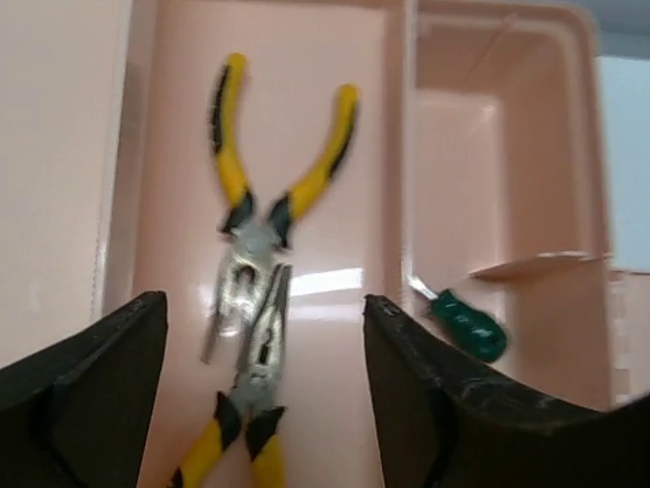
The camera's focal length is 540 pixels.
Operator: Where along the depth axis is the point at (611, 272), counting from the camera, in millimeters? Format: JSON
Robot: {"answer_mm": 322}
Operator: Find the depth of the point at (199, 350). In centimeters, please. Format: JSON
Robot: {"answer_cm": 26.1}
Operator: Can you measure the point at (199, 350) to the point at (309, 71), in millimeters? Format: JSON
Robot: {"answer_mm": 159}
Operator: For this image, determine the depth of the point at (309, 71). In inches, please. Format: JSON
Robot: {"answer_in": 11.5}
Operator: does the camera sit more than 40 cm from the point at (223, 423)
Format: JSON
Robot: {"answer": false}
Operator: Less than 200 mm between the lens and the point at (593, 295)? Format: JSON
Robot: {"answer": false}
